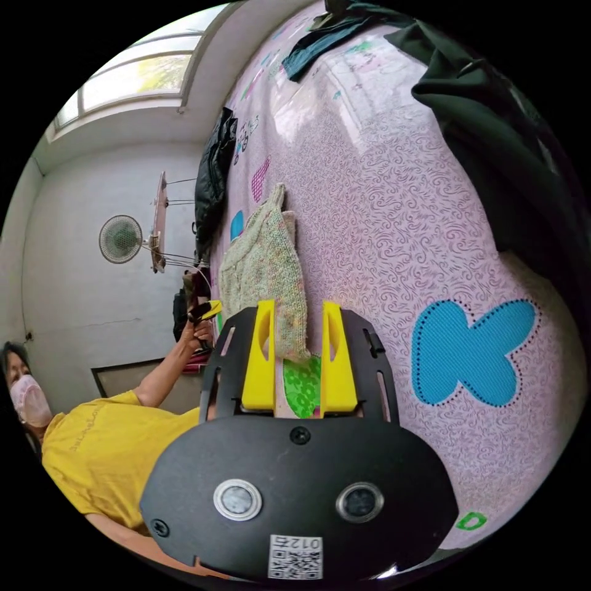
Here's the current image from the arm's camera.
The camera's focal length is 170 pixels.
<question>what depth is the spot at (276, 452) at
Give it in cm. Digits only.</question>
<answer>4.0</answer>
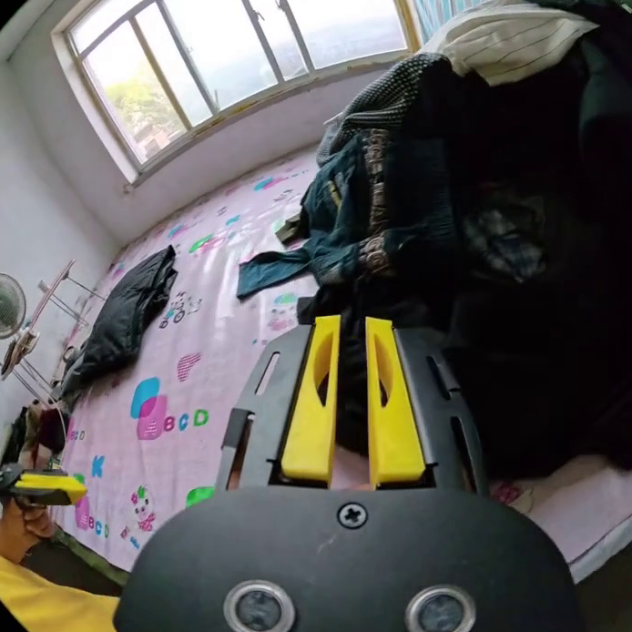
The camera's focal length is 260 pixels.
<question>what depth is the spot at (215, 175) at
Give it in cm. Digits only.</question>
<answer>173.0</answer>
